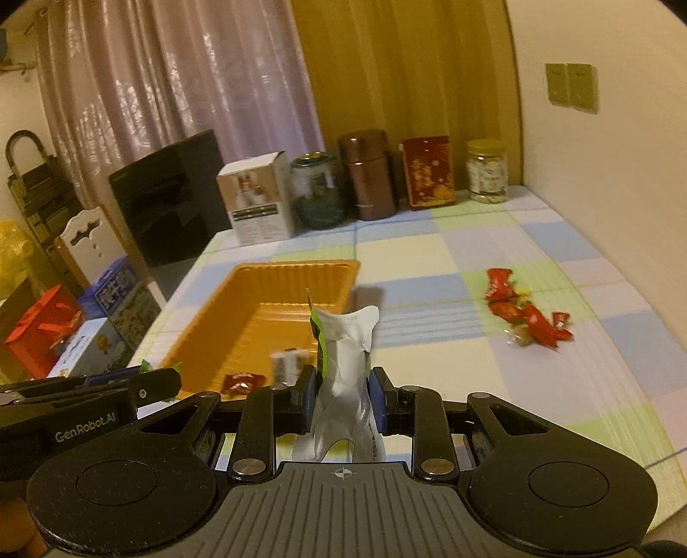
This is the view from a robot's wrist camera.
<question>Length of the straight line joining the tray @ (296, 268) and the brown metal canister @ (367, 173)? [mm] Just the number.</question>
<answer>301</answer>
<question>Compare the depth of the white pouch @ (345, 365) and the spot at (129, 359). Which is farther?</question>
<answer>spot at (129, 359)</answer>
<question>What's nearer the camera in this picture, the brown metal canister @ (367, 173) or the tray @ (296, 268)?</question>
<answer>tray</answer>
<question>I need to know which of the spot at (286, 44) and the spot at (299, 350) is farther from the camera.</question>
<answer>spot at (286, 44)</answer>
<question>What's the camera's distance to the spot at (512, 86)? [mm] Just the number.</question>
<answer>574</answer>
<question>How far away from the viewer does the spot at (249, 68) sit? [mm] Just the number.</question>
<answer>1237</answer>
<question>Which has more distance from the camera: the spot at (361, 395) or the spot at (403, 97)?</question>
<answer>spot at (403, 97)</answer>
<question>Could you work out the distance between the spot at (361, 395) and the white pouch @ (345, 365)? [mm] Just the number.</question>
<answer>16</answer>
